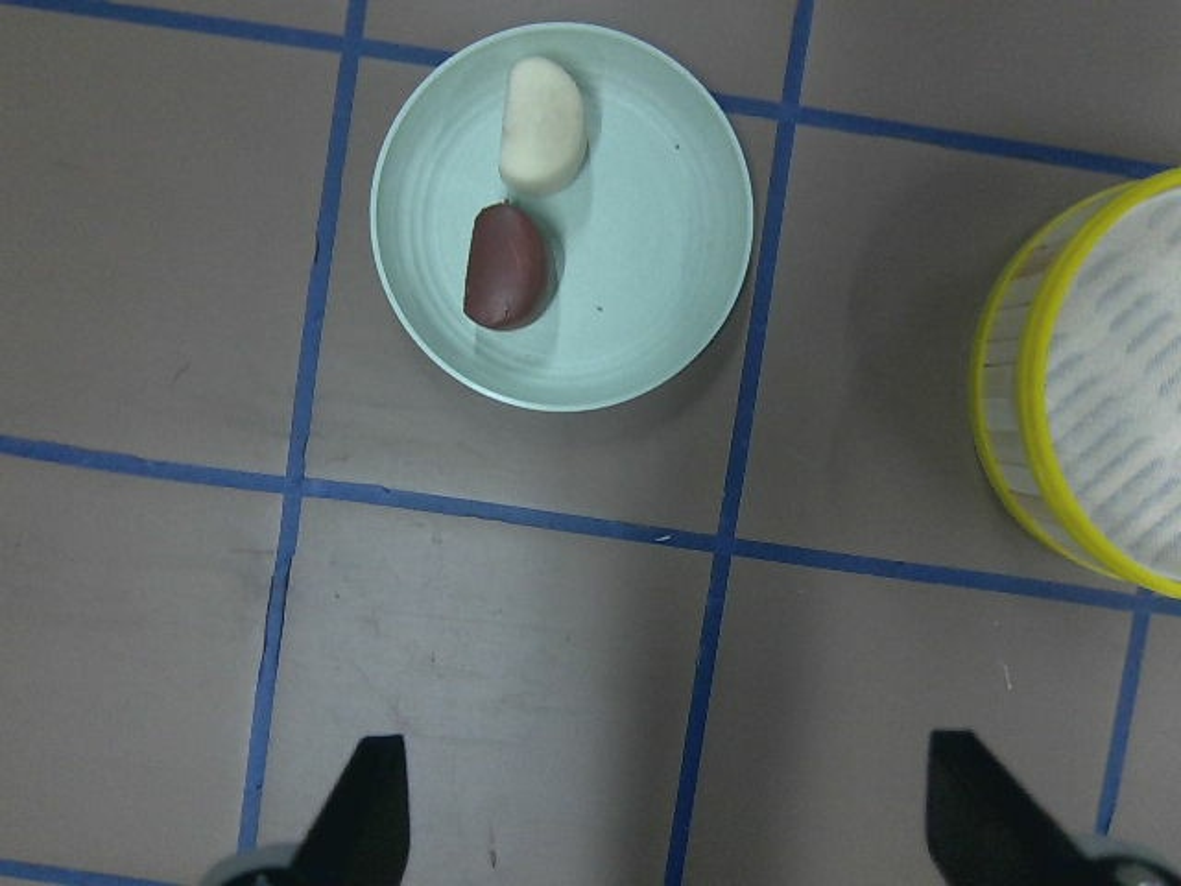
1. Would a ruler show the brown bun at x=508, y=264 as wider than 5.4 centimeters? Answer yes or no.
no
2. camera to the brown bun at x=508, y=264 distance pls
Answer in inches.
around 16.9 inches
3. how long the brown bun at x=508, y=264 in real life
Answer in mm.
around 62 millimeters
